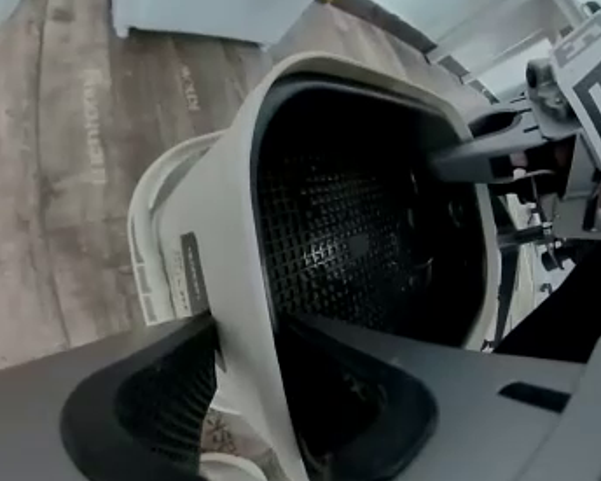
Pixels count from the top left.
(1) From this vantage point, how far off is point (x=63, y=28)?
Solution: 19 centimetres
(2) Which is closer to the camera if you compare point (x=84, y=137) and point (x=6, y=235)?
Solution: point (x=6, y=235)
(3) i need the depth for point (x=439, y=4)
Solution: 77 centimetres
